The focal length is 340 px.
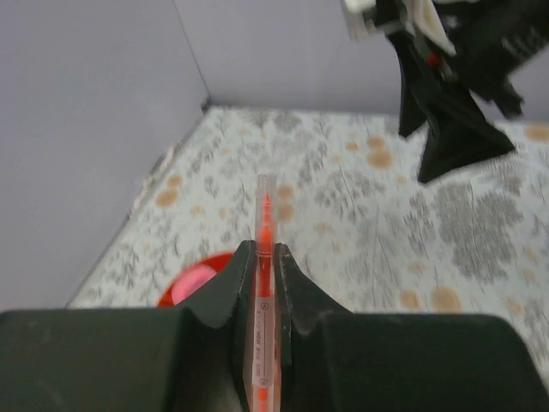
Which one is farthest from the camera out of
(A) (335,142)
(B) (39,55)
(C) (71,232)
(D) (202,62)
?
(D) (202,62)

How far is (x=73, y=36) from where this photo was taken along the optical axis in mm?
453

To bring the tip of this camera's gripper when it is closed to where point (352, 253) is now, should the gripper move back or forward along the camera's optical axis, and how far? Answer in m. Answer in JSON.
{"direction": "forward", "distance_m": 0.290}

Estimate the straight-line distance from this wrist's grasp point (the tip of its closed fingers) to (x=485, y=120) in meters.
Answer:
0.200

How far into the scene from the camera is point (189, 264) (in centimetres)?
47.9

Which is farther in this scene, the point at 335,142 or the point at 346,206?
the point at 335,142

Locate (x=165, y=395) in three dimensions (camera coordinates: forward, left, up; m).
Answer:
(0.035, 0.011, -0.020)

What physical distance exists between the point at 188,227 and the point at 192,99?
0.323 m

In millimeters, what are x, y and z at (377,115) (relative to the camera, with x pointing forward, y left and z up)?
(636, -207, 177)

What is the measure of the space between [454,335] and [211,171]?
0.582 meters

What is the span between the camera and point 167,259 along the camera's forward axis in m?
0.492

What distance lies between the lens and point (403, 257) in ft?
1.382

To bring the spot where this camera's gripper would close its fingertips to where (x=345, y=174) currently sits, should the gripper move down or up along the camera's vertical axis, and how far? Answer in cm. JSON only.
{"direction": "up", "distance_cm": 7.2}

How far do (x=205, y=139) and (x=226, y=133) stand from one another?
4.2cm

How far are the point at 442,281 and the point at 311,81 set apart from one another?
0.427 metres

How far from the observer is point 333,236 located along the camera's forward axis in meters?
0.461

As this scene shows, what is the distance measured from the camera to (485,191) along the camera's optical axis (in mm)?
458

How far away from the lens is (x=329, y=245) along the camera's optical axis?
17.82 inches

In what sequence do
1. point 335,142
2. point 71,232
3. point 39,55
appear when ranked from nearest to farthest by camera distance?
1. point 39,55
2. point 71,232
3. point 335,142

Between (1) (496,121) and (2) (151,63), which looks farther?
(2) (151,63)

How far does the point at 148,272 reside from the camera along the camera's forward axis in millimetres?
484

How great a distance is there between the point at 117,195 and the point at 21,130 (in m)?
0.183

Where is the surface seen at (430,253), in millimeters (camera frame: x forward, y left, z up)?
(417, -202, -55)

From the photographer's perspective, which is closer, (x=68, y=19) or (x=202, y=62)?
(x=68, y=19)

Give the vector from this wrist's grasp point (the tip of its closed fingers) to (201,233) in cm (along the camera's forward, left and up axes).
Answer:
(36.2, 10.0, -1.8)

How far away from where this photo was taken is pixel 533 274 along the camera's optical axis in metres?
0.377

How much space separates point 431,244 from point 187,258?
13.05 inches
